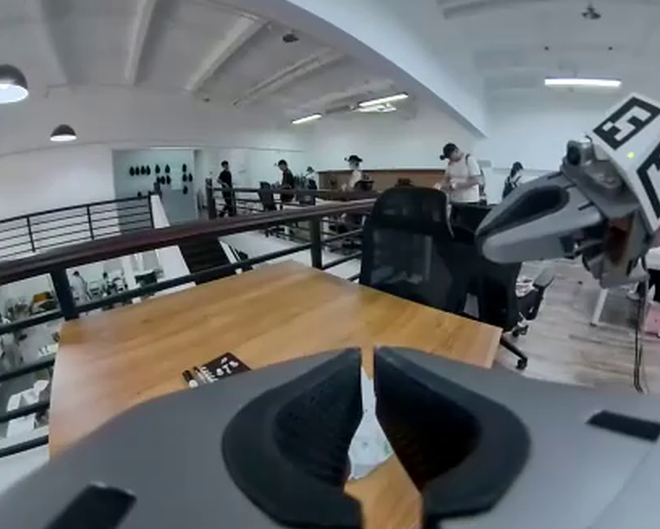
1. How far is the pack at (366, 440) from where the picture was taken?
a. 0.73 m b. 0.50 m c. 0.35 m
c.
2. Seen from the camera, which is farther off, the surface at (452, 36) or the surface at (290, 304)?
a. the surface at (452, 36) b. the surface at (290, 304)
a.
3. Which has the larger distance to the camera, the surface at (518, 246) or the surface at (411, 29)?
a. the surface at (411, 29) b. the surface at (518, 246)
a.
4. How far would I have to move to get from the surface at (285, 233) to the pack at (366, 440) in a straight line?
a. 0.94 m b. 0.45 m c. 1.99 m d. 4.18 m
d.
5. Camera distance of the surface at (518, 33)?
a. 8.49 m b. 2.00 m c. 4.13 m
b.
